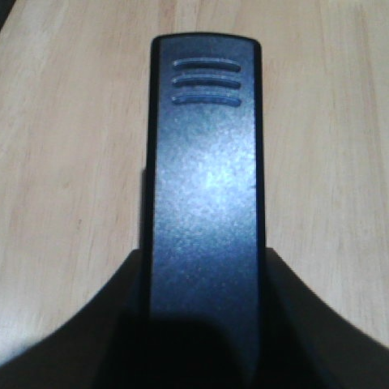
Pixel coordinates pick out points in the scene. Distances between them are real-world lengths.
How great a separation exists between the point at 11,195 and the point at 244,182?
0.145 meters

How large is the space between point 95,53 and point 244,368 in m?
0.209

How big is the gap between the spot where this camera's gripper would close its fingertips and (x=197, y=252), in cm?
3.0

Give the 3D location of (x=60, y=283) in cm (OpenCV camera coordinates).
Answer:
(-5.9, 4.0, 18.0)

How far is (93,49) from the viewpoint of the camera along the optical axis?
0.241 metres

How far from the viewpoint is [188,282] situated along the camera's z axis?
91 mm

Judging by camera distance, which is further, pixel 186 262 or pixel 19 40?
pixel 19 40

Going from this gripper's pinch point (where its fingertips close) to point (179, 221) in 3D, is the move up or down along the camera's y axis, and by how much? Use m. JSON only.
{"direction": "up", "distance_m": 0.019}

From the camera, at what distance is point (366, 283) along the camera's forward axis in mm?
172

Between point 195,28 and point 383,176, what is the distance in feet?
0.464

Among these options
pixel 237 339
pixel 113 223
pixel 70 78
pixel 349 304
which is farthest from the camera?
pixel 70 78

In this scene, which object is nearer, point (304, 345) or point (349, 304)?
point (304, 345)

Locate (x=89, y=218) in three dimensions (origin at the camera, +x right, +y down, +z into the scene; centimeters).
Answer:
(-5.0, 1.2, 19.2)

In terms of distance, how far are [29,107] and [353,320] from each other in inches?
7.67

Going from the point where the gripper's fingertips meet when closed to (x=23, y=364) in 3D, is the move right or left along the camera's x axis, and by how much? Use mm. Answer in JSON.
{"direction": "left", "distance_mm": 29}

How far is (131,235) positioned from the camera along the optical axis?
0.615 feet

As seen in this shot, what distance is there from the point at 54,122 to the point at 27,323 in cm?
10.3

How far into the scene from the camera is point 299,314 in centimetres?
8.1

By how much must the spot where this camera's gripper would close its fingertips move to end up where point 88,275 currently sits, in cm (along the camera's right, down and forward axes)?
(-5.0, 1.1, 5.9)

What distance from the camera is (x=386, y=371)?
6.2 centimetres

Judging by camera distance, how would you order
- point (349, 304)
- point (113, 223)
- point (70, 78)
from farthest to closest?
point (70, 78), point (113, 223), point (349, 304)

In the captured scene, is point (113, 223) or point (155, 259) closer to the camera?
point (155, 259)

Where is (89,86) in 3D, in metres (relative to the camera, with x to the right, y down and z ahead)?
(-0.060, -0.062, 0.227)

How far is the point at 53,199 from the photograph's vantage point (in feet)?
0.651

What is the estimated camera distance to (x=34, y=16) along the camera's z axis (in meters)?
0.251

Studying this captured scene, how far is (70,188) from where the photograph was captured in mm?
200

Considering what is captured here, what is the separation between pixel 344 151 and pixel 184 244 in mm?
135
